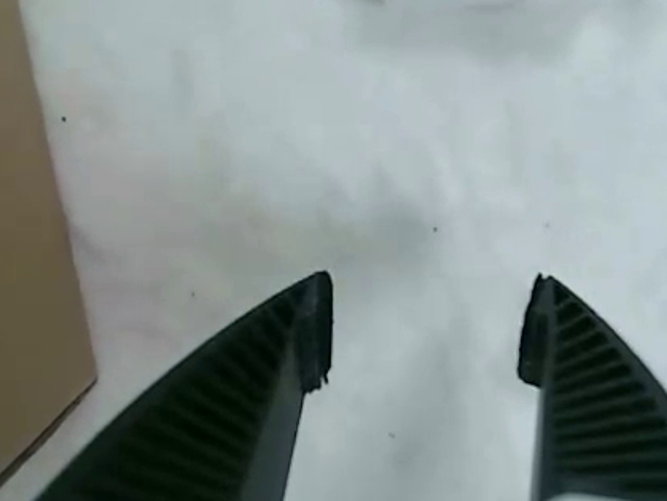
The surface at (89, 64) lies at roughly 6 inches from the camera.
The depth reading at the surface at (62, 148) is 6 inches.
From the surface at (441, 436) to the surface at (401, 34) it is 3 inches.
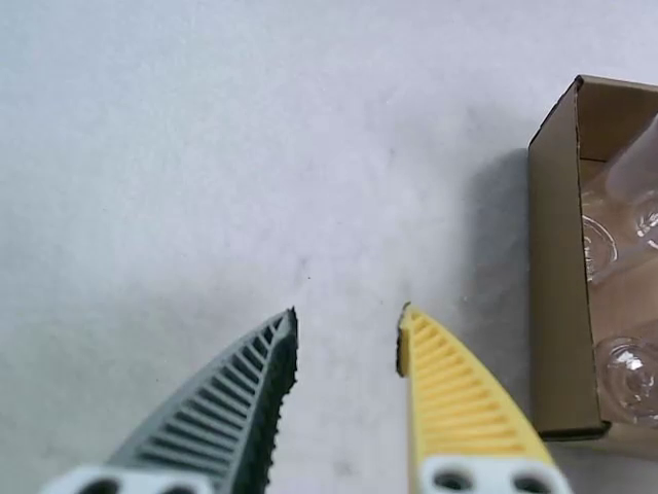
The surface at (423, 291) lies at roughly 9 inches from the camera.
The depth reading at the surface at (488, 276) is 9 inches.
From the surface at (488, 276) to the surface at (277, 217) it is 4 inches.
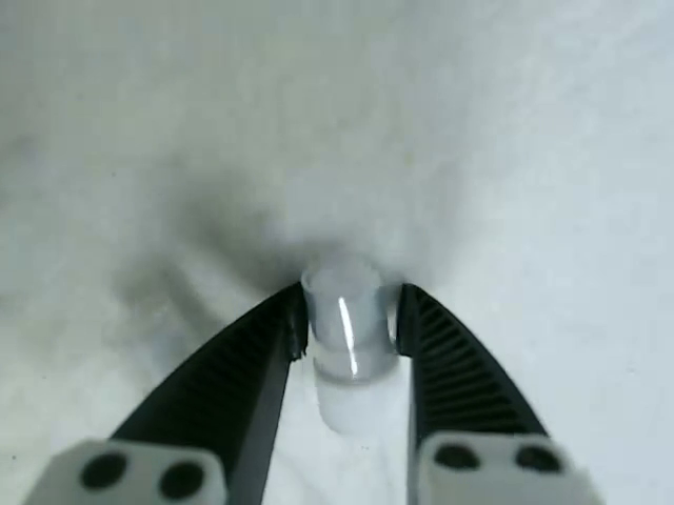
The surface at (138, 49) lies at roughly 4 inches from the camera.
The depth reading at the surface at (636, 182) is 5 inches.
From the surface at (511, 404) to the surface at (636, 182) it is 3 inches.
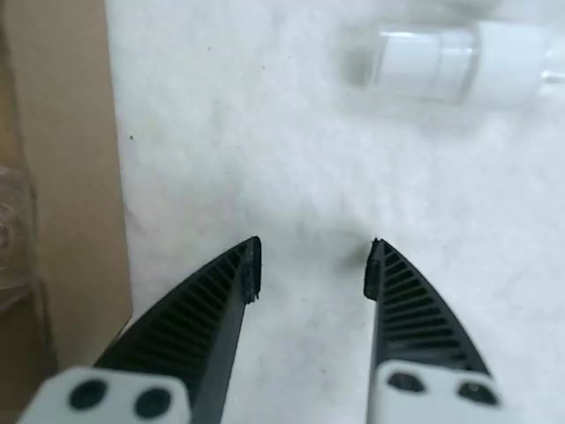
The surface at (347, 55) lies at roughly 5 inches from the camera.
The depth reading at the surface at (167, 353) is 3 inches.
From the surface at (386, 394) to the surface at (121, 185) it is 4 inches.
